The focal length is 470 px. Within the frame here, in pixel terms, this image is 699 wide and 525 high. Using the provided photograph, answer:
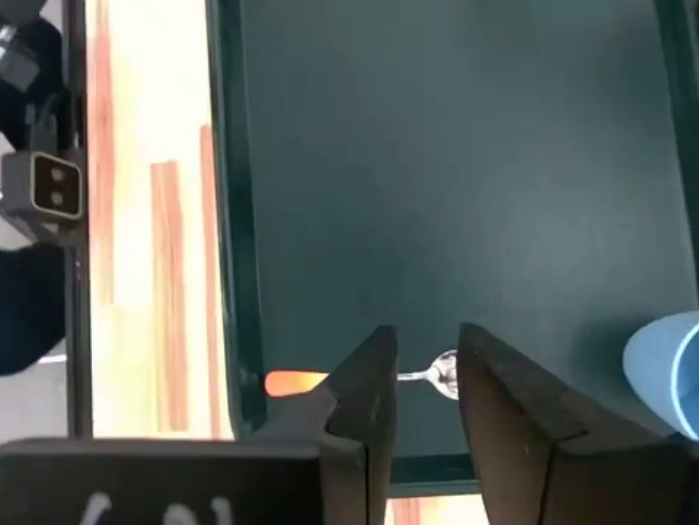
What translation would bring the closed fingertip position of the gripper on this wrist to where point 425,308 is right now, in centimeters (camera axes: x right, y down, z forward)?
(3.8, 1.4, 23.5)

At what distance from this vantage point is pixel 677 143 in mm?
321

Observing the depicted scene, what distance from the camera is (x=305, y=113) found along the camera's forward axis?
375mm

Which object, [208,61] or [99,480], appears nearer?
[99,480]

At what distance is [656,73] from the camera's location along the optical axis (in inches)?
12.90

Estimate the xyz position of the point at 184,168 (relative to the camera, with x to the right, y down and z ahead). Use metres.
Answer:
(-0.132, -0.075, 0.389)

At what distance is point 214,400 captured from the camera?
36.6 centimetres

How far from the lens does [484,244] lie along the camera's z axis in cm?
33.9

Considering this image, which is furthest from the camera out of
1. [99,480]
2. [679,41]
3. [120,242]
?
[120,242]

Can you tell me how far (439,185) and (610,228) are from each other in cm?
12.6

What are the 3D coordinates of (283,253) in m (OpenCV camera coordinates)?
(-0.050, -0.007, 0.367)

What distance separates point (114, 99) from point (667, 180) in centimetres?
43.6

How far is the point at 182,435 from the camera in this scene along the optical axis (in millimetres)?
368

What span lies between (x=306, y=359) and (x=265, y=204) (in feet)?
0.402

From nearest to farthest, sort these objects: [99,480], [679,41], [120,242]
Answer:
[99,480], [679,41], [120,242]

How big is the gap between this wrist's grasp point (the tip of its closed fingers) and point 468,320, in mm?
239

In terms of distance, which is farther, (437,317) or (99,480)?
(437,317)

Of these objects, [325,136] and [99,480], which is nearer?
[99,480]

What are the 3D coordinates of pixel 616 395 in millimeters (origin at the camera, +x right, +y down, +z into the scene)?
(184, 92, 311)

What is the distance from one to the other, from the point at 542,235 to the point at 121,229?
0.328 meters

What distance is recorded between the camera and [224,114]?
1.211 ft

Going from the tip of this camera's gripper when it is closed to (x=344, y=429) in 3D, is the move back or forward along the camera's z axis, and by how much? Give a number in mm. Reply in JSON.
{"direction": "back", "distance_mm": 46}

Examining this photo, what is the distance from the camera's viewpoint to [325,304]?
0.357 m

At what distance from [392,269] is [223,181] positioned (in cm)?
14.1

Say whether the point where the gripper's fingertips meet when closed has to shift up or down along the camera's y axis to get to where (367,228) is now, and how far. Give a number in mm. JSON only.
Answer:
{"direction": "up", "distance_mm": 45}

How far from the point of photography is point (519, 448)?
0.071m

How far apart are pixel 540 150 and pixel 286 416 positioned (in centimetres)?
32.7
